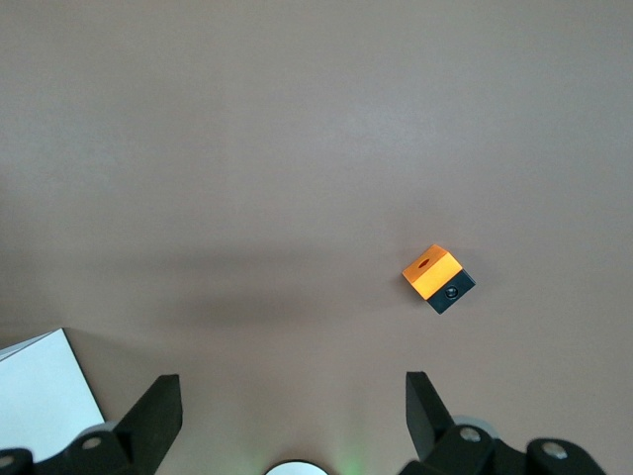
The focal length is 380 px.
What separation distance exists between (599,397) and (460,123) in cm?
53.3

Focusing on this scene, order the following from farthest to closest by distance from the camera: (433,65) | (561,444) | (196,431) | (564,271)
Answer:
1. (196,431)
2. (564,271)
3. (433,65)
4. (561,444)

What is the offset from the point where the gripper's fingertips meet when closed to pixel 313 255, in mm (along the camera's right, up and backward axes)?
(1, 32, -465)

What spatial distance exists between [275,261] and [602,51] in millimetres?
597

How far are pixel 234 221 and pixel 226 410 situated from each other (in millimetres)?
337

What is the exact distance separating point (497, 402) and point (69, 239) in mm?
781

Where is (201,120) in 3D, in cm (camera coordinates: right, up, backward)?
(-18.5, 18.6, -59.9)

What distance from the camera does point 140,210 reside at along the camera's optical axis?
0.621 meters

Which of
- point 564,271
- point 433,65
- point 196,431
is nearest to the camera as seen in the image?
point 433,65

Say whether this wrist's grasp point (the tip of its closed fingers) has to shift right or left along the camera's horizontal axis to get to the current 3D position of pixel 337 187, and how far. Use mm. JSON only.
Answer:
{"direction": "right", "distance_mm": 41}

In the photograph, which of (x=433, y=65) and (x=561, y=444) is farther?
(x=433, y=65)

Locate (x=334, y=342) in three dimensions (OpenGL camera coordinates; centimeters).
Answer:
(2.7, -17.7, -65.2)

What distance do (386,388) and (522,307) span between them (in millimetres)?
269

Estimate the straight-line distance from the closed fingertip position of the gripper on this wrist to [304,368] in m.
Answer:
0.522

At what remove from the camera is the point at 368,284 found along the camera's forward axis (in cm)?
63.5

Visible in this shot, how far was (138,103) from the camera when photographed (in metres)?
0.596

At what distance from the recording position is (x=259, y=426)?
0.678 meters

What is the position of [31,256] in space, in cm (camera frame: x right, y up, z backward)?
(-48.3, -3.0, -63.6)

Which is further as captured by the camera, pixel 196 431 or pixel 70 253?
pixel 196 431

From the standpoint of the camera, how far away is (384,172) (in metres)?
0.606

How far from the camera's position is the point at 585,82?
58.1cm

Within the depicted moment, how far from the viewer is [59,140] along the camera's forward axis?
60.6 centimetres

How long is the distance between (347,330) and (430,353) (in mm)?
149

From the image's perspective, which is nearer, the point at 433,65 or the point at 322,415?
the point at 433,65

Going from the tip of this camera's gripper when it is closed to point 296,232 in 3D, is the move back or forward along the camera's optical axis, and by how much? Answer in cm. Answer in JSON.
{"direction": "forward", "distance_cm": 45.9}

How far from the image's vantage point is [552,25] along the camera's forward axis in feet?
1.865

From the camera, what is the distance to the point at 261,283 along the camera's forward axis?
63.7 centimetres
